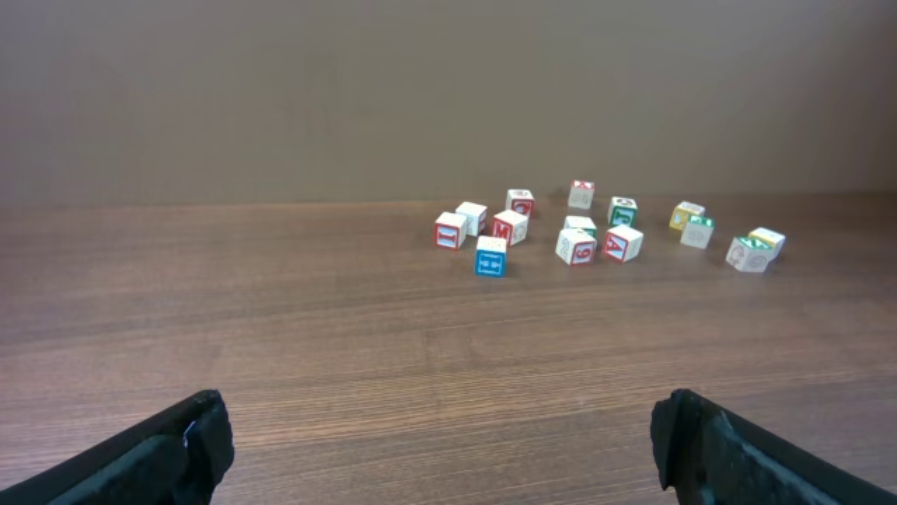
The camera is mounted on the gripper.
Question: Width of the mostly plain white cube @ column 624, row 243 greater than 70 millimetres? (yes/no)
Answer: No

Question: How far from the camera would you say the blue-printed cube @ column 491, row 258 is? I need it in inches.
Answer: Roughly 18.2 inches from the viewpoint.

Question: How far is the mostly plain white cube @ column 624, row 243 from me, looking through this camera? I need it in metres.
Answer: I'd estimate 0.506 metres.

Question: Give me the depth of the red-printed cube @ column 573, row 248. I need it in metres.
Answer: Somewhere near 0.496 metres.

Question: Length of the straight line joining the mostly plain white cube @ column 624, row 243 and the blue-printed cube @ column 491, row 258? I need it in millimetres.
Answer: Around 160 millimetres, point to point.

